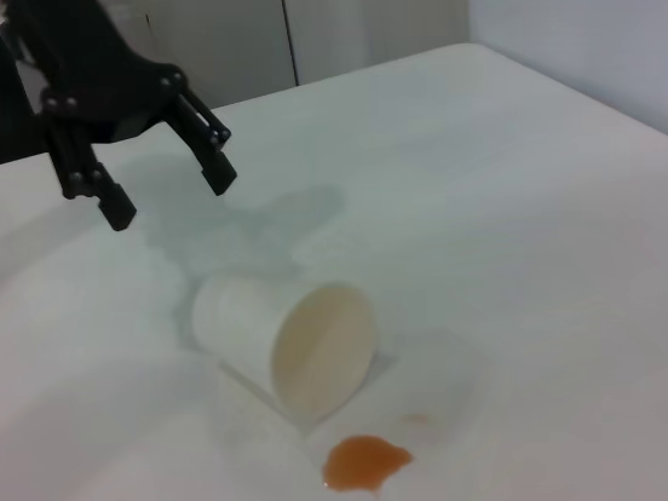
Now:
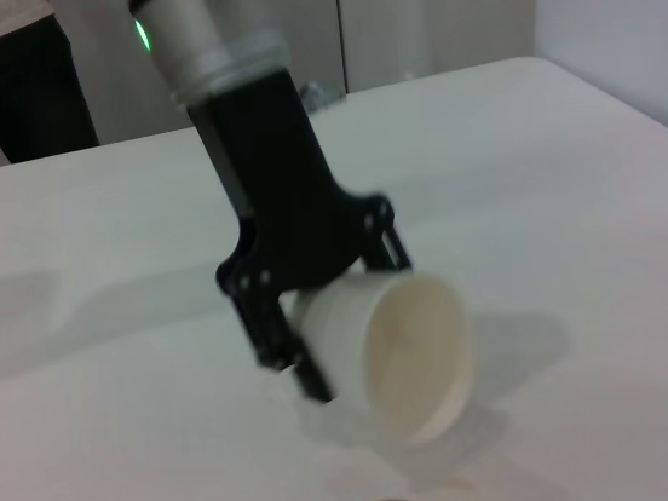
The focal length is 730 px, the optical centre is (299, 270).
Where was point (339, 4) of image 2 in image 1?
[284, 3]
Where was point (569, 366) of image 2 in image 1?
[508, 312]
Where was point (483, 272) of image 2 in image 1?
[429, 238]
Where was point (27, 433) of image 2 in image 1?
[17, 408]
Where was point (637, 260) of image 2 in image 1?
[565, 218]
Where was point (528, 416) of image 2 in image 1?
[473, 357]
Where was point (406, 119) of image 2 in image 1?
[353, 106]
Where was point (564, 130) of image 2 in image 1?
[498, 107]
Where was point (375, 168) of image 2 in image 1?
[327, 152]
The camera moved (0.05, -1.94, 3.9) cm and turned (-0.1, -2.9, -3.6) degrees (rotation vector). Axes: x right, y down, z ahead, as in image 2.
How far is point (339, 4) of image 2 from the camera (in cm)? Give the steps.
Match in image 1: (284, 3)
Lens distortion: small
Without the rotation = (284, 3) rotated by (0.1, 2.9, 3.6) degrees = (338, 2)
Parallax in y = 2 - 4 = -2 px, too small to triangulate
Depth by eye ≈ 187.3 cm
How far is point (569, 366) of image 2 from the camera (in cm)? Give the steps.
Match in image 1: (508, 312)
Lens distortion: small
Without the rotation = (508, 312) rotated by (0.1, 2.9, 3.6) degrees = (545, 326)
Parallax in y = 326 - 366 = -40 px
Pixels from centre = 326 - 270 = 56 px
Depth = (focal length * move down - pixels from centre * move ahead) / parallax = (730 * (-1.94) - 56 * 3.9) / (-40) = (-1416.2 - 218.4) / (-40) = -1634.6 / (-40) = 40.9 cm
